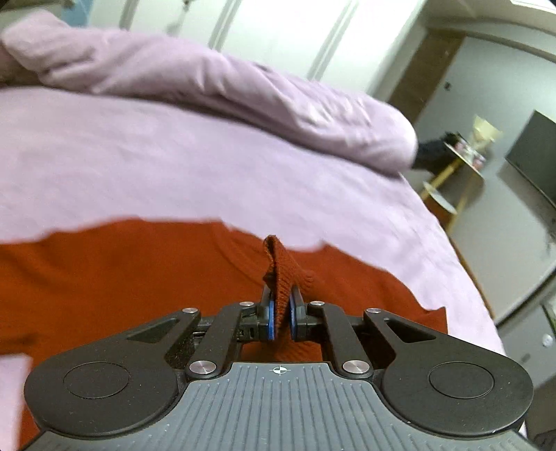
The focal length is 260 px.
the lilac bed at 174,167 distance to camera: 16.0 inches
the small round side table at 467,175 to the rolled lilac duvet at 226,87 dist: 82.2 inches
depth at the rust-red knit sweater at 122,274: 9.0 inches
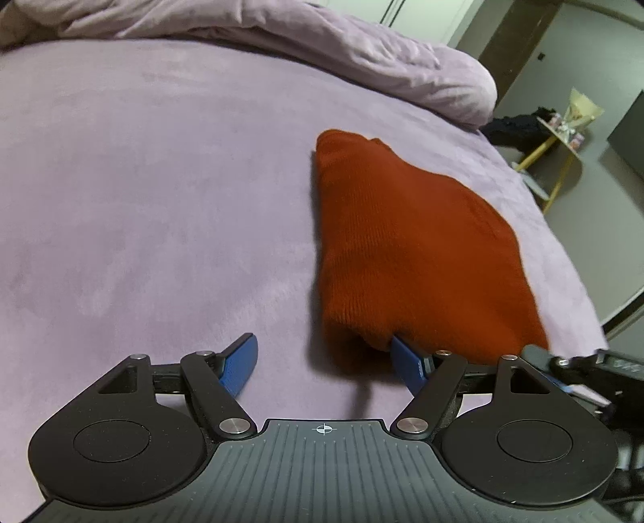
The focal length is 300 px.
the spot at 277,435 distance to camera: 2.4 inches
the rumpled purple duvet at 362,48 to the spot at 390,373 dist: 27.5 inches
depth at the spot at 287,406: 5.7 inches
